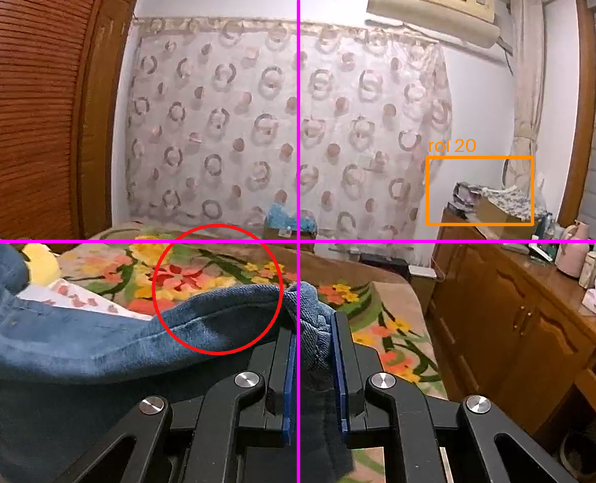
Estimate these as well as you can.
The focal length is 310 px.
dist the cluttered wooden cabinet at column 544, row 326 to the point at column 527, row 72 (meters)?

About 1.56 m

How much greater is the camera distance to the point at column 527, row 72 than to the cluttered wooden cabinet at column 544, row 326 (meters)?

About 0.45 m

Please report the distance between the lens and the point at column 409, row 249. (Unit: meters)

About 2.14 m

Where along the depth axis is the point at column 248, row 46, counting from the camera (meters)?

About 1.79 m

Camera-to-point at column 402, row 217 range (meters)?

About 2.07 m

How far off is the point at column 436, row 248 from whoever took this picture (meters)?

About 2.10 m

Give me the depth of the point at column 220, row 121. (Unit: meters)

About 1.98 m

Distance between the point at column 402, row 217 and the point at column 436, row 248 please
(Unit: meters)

About 0.34 m

